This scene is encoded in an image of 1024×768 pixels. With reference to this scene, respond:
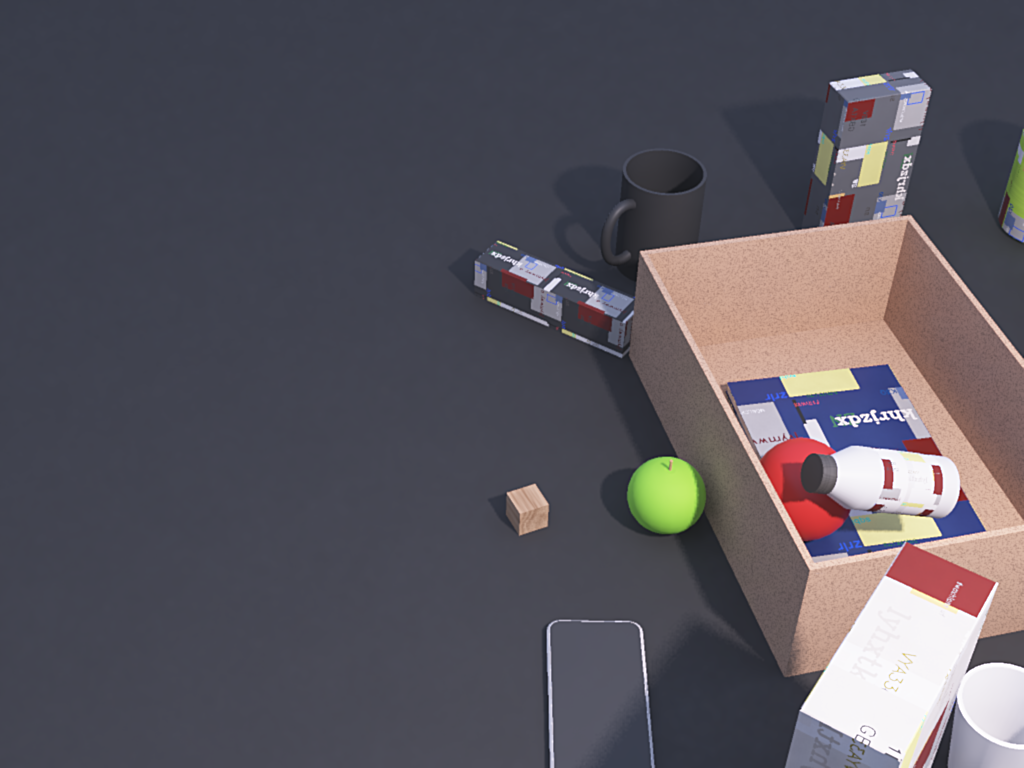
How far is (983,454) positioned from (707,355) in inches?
10.29

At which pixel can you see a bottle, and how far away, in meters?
(884, 481), 1.110 meters

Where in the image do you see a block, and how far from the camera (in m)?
(527,509), 1.203 m

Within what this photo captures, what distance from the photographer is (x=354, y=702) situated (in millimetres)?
1088

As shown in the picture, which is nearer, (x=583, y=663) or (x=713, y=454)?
(x=583, y=663)

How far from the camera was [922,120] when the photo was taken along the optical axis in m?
1.441

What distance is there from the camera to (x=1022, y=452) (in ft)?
4.020

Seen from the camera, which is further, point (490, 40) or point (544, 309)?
point (490, 40)

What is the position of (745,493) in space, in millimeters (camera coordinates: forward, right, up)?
(1139, 178, -84)

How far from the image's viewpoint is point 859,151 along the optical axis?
1440 millimetres

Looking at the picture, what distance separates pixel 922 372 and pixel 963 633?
54.2 centimetres

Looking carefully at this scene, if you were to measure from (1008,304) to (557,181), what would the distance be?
1.576ft

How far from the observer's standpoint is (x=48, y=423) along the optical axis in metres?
1.300

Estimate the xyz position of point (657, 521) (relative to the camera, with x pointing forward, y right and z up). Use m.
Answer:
(1.190, 0.116, -0.110)

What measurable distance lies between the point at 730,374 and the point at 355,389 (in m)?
0.342

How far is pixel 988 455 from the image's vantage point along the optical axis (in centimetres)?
127.9

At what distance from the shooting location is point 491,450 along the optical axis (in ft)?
4.230

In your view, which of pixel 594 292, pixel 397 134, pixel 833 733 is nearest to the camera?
pixel 833 733

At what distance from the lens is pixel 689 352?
1.219 meters
